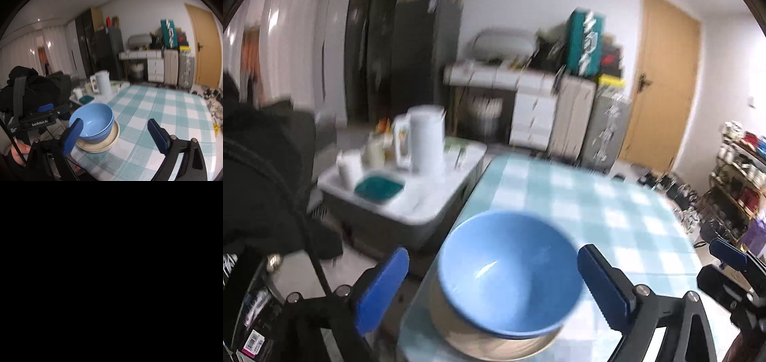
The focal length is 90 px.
Q1. How long would a straight line from the white kettle at <104, 83> to the teal tray at <86, 99> be (cm)?
A1. 22.4

Q2. Find the depth of the teal tray at <86, 99>. Answer in cm.
A2. 75.7

Q3. Taking 20 centimetres as the threshold, is the checked table at <160, 114> beyond it from the camera?
A3. Yes

Q4. Would you say pixel <170, 127> is behind the white kettle at <104, 83>, depth-wise, from the camera's view?
A4. No

